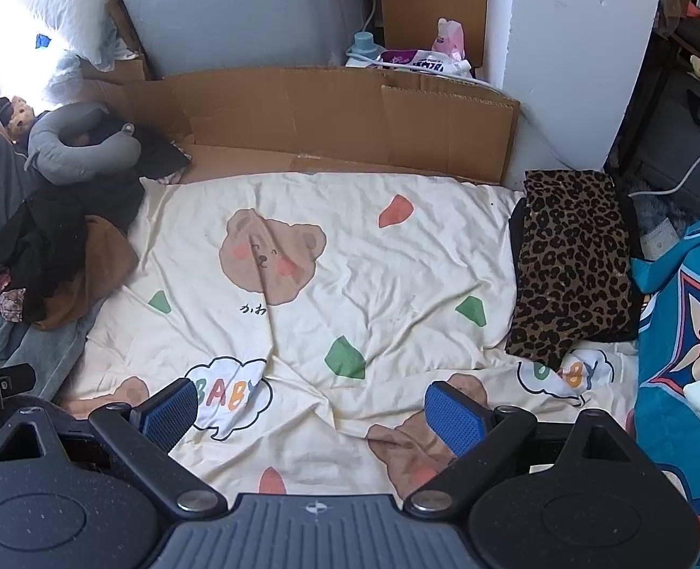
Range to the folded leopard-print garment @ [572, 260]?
Around 60.3 cm.
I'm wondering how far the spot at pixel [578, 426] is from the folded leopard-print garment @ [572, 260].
Around 62.6 cm, point to point.
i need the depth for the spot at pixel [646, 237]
That's 70.5 cm.
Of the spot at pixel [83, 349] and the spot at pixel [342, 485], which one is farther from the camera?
Looks like the spot at pixel [83, 349].
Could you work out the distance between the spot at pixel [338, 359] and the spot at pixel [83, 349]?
Around 51.1 cm.
